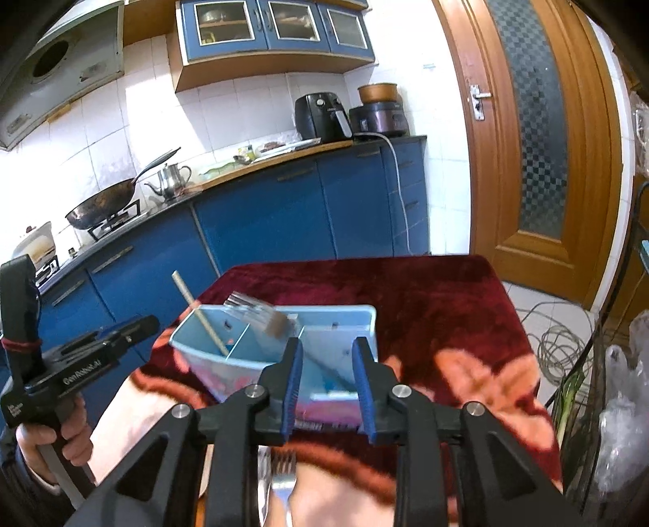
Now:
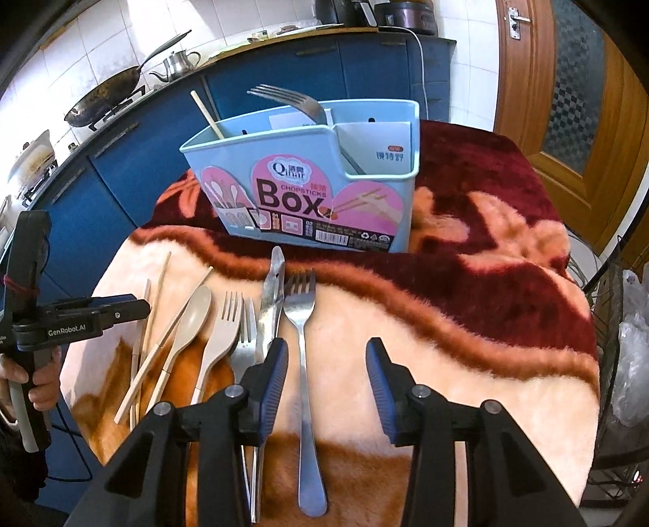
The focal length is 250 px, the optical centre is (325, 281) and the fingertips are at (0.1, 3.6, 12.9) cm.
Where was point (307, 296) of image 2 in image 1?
[290, 474]
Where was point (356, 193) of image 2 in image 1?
[322, 405]
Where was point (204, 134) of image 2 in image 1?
[191, 322]
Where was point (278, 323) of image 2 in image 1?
[267, 498]
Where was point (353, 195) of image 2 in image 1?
[320, 406]
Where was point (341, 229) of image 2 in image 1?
[314, 422]
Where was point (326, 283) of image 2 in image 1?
[305, 462]
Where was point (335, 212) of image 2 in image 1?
[307, 413]
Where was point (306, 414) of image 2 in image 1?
out of view
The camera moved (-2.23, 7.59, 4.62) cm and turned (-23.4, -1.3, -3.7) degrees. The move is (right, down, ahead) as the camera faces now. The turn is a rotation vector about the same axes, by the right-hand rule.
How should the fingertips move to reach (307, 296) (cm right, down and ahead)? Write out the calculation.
Same point in image 1: (290, 474)
Lens distortion: too large to triangulate
Depth by eye ≈ 17.3 cm
Right of the camera = (x - centre x) × depth / focal length = (307 - 325) × 17.3 / 250 = -1.2 cm
Down from the camera = (y - centre y) × depth / focal length = (296 - 281) × 17.3 / 250 = 1.0 cm
Offset = (right, down, depth) - fingertips = (-1.2, 1.0, 17.3) - (0.1, 3.6, 12.9) = (-1.3, -2.6, 4.4) cm
Between the fingers? no
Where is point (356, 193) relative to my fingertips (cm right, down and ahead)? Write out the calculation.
Same point in image 1: (322, 405)
Lens distortion: too large to triangulate
Depth by eye ≈ 15.7 cm
Right of the camera ≈ 2.1 cm
Down from the camera ≈ -5.8 cm
Offset = (right, down, depth) - fingertips = (2.1, -5.8, 15.7) - (0.1, 3.6, 12.9) = (2.0, -9.4, 2.8) cm
Between the fingers? no
